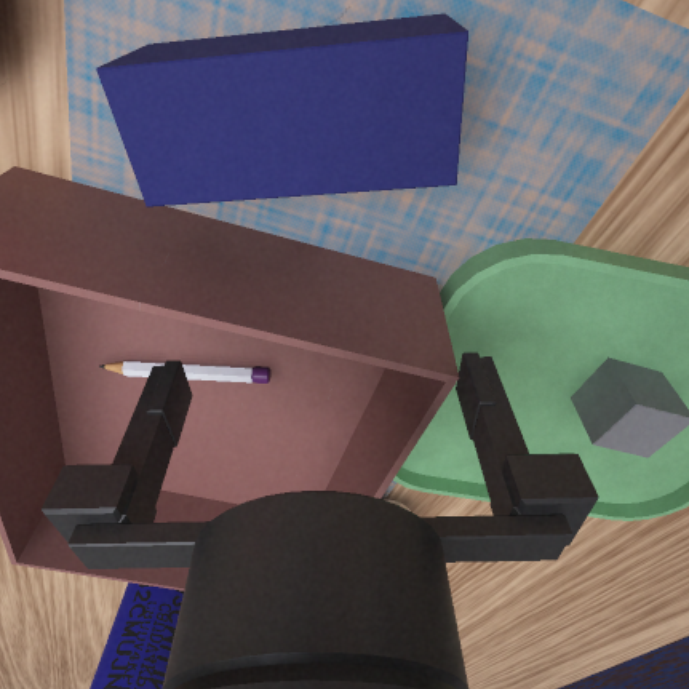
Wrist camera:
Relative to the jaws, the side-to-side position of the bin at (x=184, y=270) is 5.0 cm left.
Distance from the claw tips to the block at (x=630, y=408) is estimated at 14.9 cm.
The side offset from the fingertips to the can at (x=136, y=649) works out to 11.9 cm left.
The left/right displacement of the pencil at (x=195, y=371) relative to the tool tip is 6.8 cm left.
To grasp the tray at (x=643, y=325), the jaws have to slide right.
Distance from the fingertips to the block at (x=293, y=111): 8.8 cm.
